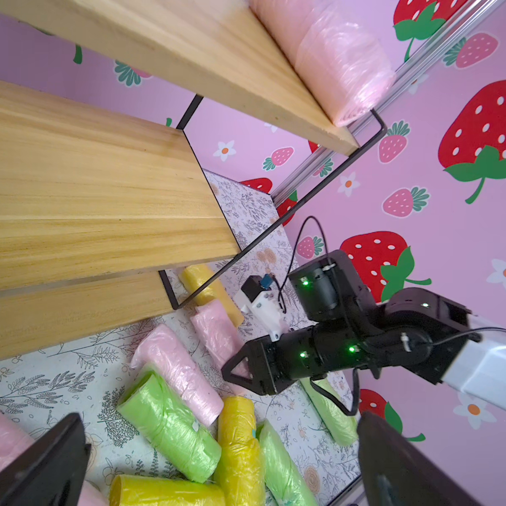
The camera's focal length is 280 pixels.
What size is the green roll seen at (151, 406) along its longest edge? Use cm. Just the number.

13.3

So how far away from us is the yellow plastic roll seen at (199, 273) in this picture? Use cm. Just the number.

47.9

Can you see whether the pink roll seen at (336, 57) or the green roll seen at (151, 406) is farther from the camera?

green roll

